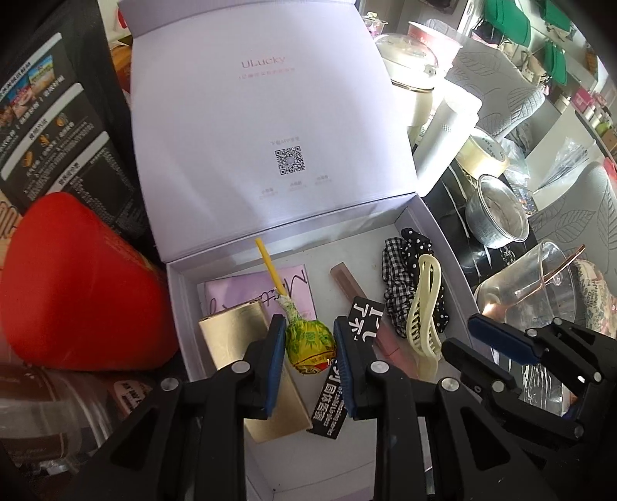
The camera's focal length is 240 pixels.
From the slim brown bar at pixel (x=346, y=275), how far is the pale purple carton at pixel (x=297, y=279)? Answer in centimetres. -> 4.3cm
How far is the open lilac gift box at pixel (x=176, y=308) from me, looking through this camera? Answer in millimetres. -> 145mm
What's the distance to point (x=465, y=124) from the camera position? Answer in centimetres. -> 15.8cm
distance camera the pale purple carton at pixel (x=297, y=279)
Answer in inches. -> 7.8in
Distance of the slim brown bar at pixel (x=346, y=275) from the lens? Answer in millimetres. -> 207mm
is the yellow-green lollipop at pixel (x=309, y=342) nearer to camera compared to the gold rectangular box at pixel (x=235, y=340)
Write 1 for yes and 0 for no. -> 1
